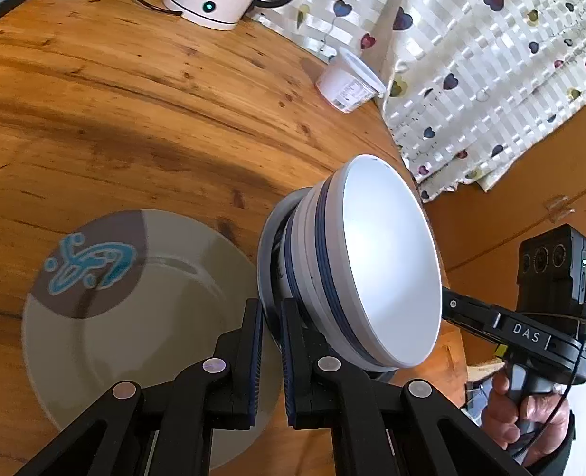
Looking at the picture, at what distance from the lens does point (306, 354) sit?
0.087 m

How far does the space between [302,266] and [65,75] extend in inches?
10.64

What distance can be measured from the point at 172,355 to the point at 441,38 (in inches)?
30.82

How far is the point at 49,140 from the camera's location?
0.497 ft

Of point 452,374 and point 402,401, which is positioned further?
point 452,374

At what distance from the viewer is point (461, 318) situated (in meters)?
0.176

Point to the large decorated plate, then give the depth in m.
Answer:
(120, 323), 0.127 m

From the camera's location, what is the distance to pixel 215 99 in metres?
0.291

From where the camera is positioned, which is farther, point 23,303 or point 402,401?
point 23,303

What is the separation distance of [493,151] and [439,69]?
427 mm

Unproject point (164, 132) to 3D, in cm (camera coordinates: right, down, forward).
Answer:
(-11.2, -9.3, 22.6)

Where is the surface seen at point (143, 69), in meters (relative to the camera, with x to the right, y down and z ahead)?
(-0.154, -0.178, 0.240)

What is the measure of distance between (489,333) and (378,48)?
72.8cm

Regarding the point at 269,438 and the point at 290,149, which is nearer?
the point at 269,438

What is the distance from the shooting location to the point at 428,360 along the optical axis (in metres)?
0.341

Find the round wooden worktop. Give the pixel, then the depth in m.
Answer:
(82, 105), 0.180 m

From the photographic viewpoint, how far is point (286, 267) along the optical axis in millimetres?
127

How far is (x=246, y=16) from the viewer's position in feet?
1.608

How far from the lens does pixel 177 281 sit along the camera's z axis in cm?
15.8
